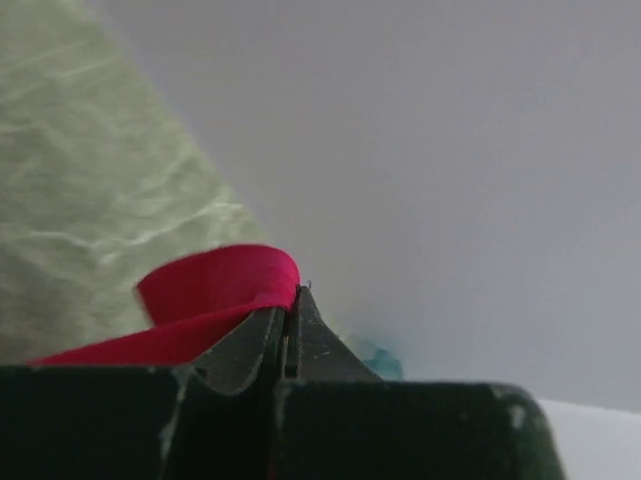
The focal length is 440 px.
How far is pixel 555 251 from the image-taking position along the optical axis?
474mm

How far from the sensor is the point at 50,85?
315mm

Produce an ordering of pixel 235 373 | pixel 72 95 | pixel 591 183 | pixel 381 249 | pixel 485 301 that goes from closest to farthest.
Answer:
pixel 235 373 < pixel 72 95 < pixel 591 183 < pixel 381 249 < pixel 485 301

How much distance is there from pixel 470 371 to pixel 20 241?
0.82m

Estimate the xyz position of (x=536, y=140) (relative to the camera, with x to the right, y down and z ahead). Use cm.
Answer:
(17.4, -8.0, 35.3)

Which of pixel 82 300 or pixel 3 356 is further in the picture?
pixel 82 300

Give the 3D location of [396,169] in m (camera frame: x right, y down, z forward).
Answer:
(0.074, -0.068, 0.424)

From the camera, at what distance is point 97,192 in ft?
1.16

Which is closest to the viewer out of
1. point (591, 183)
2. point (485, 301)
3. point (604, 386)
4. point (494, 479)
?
point (494, 479)

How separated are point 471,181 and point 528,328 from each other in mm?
346

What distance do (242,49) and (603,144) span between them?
29.3 centimetres

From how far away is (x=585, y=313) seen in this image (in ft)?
1.87

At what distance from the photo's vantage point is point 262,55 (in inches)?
13.72

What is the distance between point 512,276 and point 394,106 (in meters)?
0.29

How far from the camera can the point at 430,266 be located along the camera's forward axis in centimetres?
56.5

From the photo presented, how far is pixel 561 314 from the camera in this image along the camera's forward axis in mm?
589

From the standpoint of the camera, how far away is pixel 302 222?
55.1 cm

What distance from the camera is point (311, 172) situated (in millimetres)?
461

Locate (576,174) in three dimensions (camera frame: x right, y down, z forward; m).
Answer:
(0.218, -0.056, 0.374)

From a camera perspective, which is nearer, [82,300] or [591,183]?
[82,300]

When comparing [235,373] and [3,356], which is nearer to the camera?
[235,373]

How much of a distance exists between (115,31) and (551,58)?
0.34 meters

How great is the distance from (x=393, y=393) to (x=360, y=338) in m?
0.86
